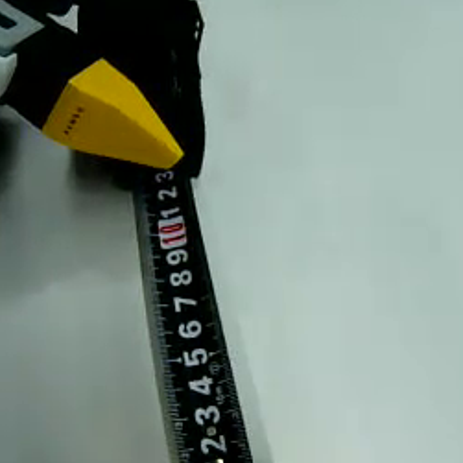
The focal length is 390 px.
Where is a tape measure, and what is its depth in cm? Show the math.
Position in the image: (196, 380)
Opposite edges: (156, 349), (222, 334)
Span in pixels = sqrt((222 - 156)**2 + (349 - 334)**2) = 68 px
Actual span ~ 2.2 cm
Depth = focal length * actual span / span in pixels = 390 * 2.2 / 68 = 12.6 cm
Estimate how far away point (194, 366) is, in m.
0.119
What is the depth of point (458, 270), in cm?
15.2
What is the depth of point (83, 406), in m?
0.135
